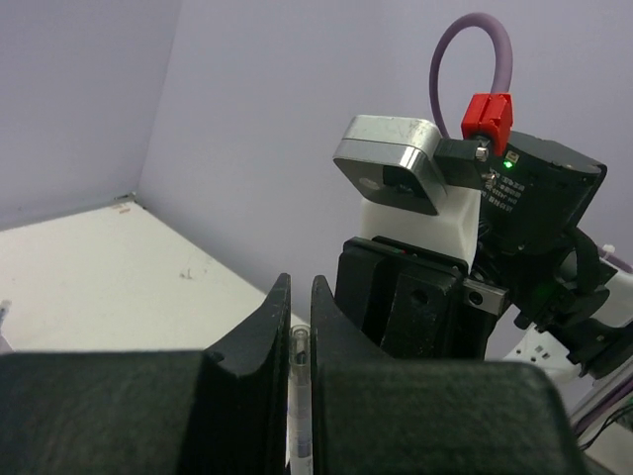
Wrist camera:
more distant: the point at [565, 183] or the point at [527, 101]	point at [527, 101]
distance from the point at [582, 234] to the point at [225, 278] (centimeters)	68
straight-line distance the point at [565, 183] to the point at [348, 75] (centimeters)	56
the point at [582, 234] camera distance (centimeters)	24
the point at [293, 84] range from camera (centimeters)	73
